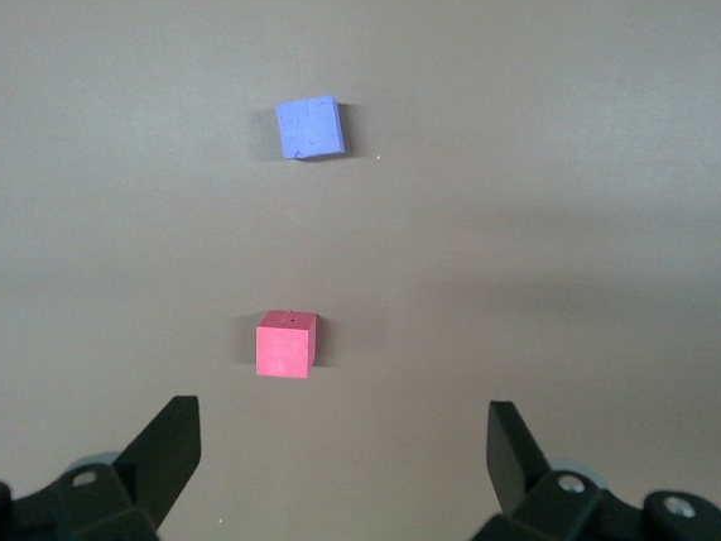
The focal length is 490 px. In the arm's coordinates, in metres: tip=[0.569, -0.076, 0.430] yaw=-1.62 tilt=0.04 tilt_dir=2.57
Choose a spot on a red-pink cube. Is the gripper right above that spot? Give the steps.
Red-pink cube: at (286, 333)
Spot straight below the gripper: (374, 250)
Error right in the picture ≈ -0.101 m
Error up in the picture ≈ -0.086 m
Picture right, in the arm's axes = (cos(yaw), sin(yaw)) = (cos(-1.62), sin(-1.62)) = (-0.049, -0.999)
Picture up, in the arm's axes = (-sin(yaw), cos(yaw)) = (0.999, -0.049)
Move = error right * picture right + error up * picture up = -0.101 * (-0.049, -0.999) + (-0.086) * (0.999, -0.049) = (-0.081, 0.105) m
Target = tip + move = (0.569, -0.076) + (-0.081, 0.105) = (0.488, 0.029) m
Length of the move = sqrt((-0.081)^2 + 0.105^2) = 0.133 m
Lined up (within 0.02 m)? 0.133 >= 0.02, so no
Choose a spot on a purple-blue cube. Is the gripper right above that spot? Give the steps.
Purple-blue cube: at (311, 120)
Spot straight below the gripper: (374, 250)
Error right in the picture ≈ -0.062 m
Error up in the picture ≈ 0.148 m
Picture right, in the arm's axes = (cos(yaw), sin(yaw)) = (cos(-1.62), sin(-1.62)) = (-0.049, -0.999)
Picture up, in the arm's axes = (-sin(yaw), cos(yaw)) = (0.999, -0.049)
Move = error right * picture right + error up * picture up = -0.062 * (-0.049, -0.999) + 0.148 * (0.999, -0.049) = (0.151, 0.055) m
Target = tip + move = (0.569, -0.076) + (0.151, 0.055) = (0.720, -0.021) m
Length of the move = sqrt(0.151^2 + 0.055^2) = 0.161 m
Lined up (within 0.02 m)? 0.161 >= 0.02, so no
